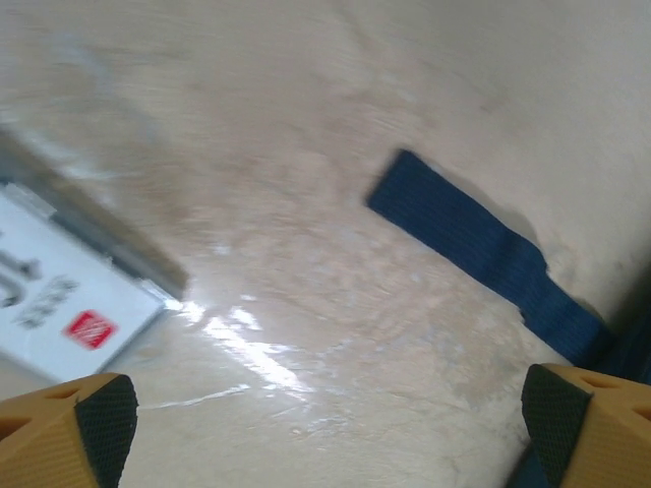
(1) How far off is the loose strap from the hand's fingertips? A rough figure will do. Don't use digits.
Solution: One hundred one millimetres
